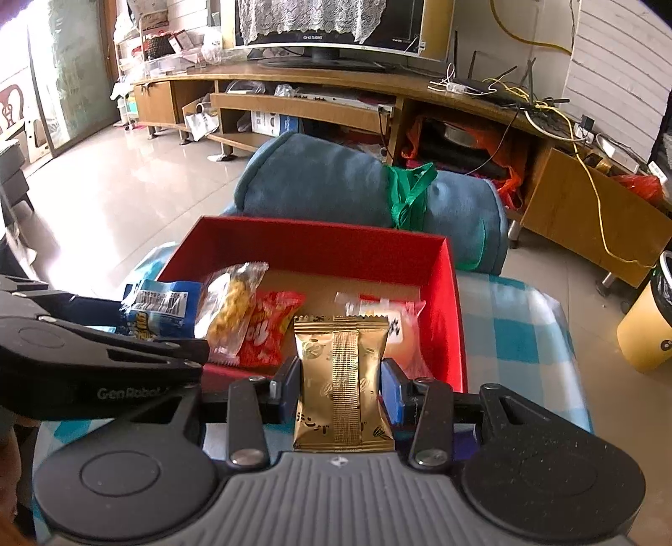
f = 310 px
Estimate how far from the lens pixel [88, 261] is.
0.760 m
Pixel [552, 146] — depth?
0.573 m
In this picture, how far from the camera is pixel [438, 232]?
0.369 m
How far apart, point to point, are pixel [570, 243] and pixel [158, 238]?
1.169 m
